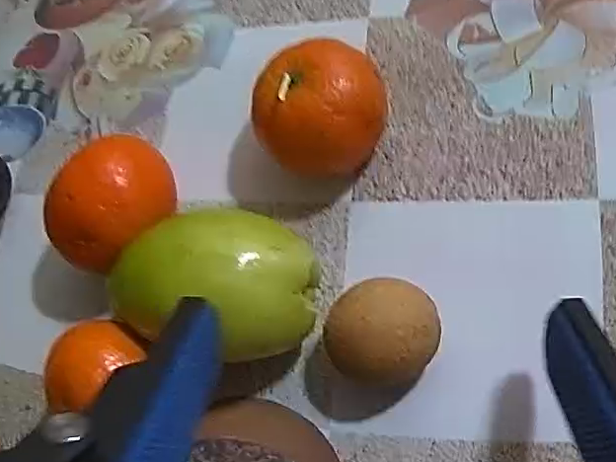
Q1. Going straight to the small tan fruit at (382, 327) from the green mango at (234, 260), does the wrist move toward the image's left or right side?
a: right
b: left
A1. a

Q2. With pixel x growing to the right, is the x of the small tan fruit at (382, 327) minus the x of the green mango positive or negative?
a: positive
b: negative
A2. a

